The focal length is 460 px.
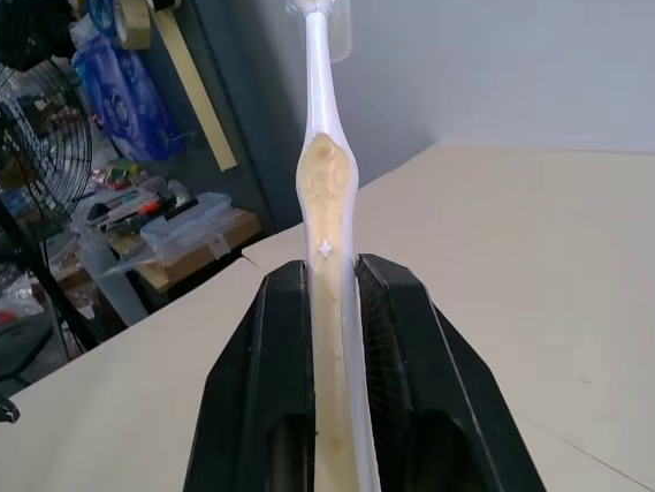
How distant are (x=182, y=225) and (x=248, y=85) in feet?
1.021

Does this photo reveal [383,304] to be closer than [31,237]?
Yes

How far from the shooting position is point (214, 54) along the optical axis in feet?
2.677

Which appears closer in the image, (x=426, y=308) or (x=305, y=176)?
(x=426, y=308)

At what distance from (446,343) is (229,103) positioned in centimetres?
85.8

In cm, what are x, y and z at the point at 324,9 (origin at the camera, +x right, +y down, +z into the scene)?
(-0.1, -7.1, 13.7)

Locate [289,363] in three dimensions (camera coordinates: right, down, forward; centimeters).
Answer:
(-0.5, 1.7, 6.4)

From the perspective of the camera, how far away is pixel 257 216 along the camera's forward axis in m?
0.994

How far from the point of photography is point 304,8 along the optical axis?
0.453 ft

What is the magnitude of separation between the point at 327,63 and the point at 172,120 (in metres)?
0.985

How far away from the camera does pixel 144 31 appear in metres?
0.861

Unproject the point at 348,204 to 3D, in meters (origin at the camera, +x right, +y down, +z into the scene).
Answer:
(0.005, -0.010, 0.108)

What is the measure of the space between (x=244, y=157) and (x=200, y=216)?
0.160 m

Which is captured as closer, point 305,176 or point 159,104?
point 305,176

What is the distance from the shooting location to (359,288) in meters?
0.097

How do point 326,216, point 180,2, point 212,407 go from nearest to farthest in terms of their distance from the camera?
1. point 212,407
2. point 326,216
3. point 180,2

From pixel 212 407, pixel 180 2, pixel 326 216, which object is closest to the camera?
pixel 212 407

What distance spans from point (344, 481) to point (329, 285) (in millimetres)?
38

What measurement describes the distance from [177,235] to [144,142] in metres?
0.265

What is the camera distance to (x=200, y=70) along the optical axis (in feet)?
2.750

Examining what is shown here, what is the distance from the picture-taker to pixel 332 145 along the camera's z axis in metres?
0.111

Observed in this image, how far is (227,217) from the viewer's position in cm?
97.8

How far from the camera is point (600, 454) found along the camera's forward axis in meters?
0.251
